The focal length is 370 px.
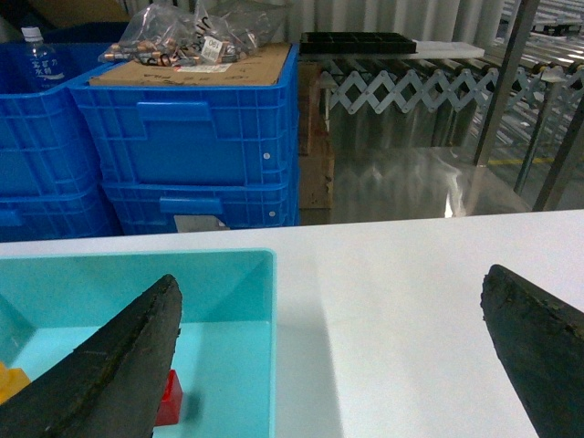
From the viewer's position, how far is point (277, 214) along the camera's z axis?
632mm

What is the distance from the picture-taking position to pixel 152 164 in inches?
23.27

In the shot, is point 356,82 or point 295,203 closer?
point 295,203

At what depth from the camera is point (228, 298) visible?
401mm

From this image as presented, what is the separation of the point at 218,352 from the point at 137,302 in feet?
1.07

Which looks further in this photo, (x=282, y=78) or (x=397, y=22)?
(x=397, y=22)

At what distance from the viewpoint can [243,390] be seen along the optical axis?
353 millimetres

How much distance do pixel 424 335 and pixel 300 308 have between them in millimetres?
145

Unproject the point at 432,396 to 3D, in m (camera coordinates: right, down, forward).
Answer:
(0.131, 0.164, 0.353)

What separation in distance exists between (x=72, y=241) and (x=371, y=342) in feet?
1.53

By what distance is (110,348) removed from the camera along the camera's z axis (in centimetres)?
7.1

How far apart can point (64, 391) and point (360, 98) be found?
149.0 centimetres

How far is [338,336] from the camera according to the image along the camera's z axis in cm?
41.1

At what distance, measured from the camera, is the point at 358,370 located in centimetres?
37.5

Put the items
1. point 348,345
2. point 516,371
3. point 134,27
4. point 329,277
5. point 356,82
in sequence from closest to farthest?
point 516,371, point 348,345, point 329,277, point 134,27, point 356,82

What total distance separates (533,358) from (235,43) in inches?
30.74

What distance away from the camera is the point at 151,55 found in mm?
688

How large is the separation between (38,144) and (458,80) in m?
1.43

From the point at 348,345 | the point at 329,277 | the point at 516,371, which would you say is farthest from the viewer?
the point at 329,277

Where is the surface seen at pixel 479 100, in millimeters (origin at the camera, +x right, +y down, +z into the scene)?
(748, -521, 1495)

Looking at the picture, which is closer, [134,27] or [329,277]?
[329,277]

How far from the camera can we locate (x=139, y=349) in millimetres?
76

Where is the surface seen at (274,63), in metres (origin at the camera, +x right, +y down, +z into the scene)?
(-0.044, -0.314, 0.698)
